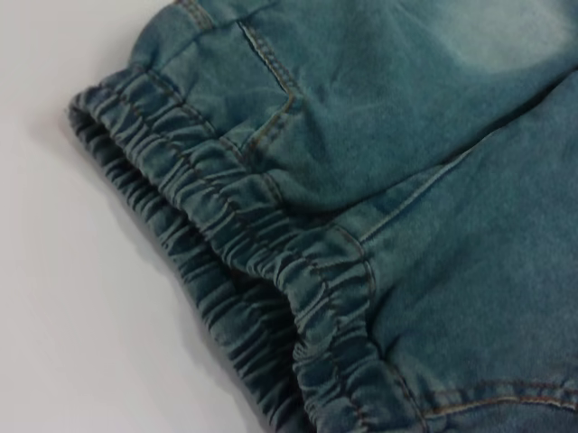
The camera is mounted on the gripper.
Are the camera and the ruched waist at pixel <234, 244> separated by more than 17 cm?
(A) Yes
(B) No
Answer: A
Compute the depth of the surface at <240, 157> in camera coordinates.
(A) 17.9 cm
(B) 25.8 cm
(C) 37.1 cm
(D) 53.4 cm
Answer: B
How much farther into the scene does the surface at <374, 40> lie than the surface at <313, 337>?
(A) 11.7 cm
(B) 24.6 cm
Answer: A
